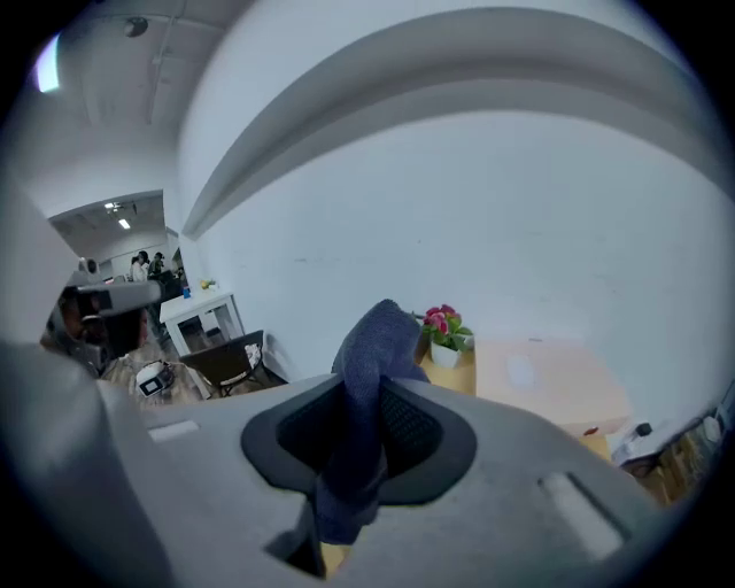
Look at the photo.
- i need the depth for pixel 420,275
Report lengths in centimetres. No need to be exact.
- It's about 44 centimetres away.
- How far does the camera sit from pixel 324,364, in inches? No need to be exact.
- Depth: 32 inches.
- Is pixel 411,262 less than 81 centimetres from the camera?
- Yes
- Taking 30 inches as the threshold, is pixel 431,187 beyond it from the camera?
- No
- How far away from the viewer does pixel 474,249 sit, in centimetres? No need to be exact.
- Roughly 35 centimetres from the viewpoint.
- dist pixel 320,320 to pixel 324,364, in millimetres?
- I'd say 262 millimetres.
